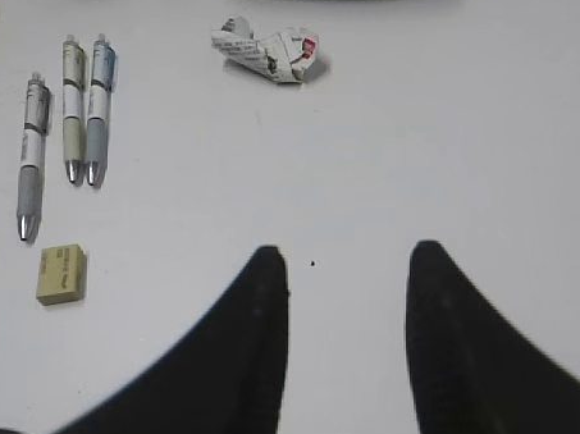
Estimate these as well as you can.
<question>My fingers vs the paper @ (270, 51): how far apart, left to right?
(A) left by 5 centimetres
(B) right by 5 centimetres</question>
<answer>A</answer>
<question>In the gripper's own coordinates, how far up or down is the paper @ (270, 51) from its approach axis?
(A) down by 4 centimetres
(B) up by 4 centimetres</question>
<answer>A</answer>
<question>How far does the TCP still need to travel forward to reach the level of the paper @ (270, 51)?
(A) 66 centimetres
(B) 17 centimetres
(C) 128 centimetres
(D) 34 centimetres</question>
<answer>D</answer>
